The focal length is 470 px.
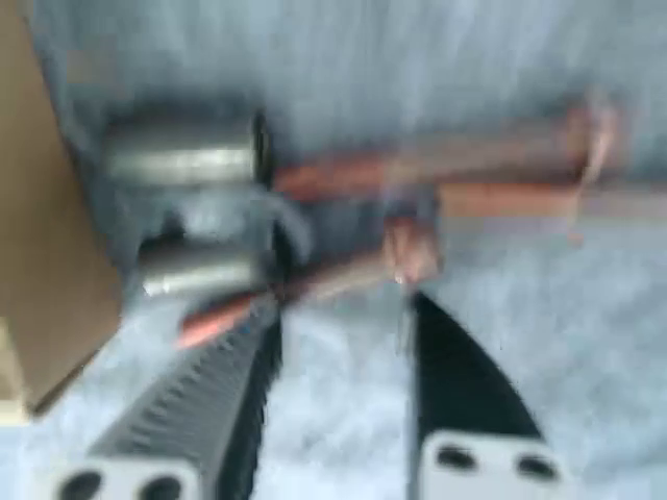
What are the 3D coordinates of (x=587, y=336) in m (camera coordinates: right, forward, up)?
(0.075, 0.138, -0.024)

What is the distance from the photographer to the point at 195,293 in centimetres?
13.7

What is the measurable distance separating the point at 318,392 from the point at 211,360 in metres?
0.063

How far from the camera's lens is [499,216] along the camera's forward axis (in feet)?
0.410

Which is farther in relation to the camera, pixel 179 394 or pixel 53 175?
pixel 53 175

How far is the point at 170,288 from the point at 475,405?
0.290 ft

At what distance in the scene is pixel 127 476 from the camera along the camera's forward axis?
0.073 meters

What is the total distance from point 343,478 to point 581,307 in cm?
10.1

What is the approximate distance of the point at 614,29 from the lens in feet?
0.353

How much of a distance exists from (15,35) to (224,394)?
4.01 inches

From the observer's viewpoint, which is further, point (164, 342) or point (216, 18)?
point (164, 342)

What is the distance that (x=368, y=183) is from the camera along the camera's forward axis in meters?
0.125

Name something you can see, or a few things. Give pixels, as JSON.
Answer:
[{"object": "box wall", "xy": [42, 240]}]

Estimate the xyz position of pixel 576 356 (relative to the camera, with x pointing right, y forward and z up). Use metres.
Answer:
(0.073, 0.142, -0.031)

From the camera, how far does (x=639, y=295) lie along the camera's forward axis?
130 mm

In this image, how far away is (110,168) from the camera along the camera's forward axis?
0.122 m

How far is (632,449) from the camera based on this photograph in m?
0.155

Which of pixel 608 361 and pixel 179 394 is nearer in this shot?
pixel 179 394
